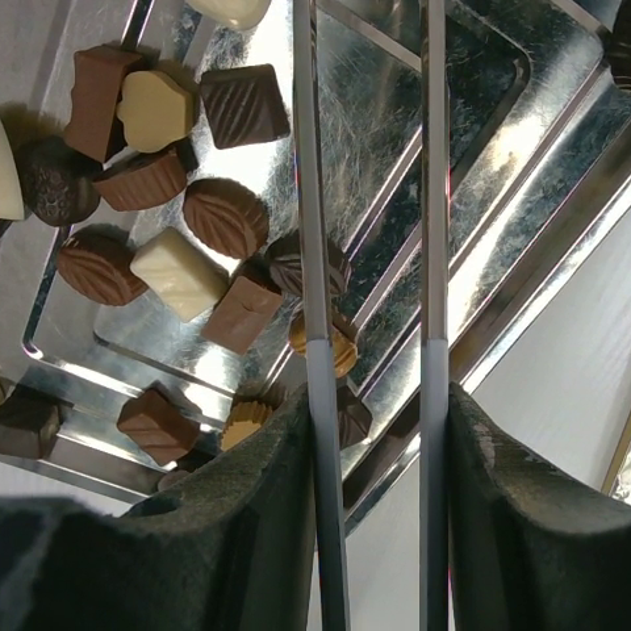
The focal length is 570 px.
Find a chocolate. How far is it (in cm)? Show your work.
Pixel: (242, 99)
Endpoints: (207, 115), (281, 95)
Size in pixels = sqrt((281 - 207)^2 + (115 - 95)^2) = 77 px
Real size: about 2.7 cm
Distance = focal length * real size / size in pixels = 570 * 2.7 / 77 = 20.0 cm
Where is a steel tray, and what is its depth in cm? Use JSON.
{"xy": [563, 145], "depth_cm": 22.4}
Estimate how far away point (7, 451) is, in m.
0.259
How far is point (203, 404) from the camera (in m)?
0.284
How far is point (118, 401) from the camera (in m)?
0.280
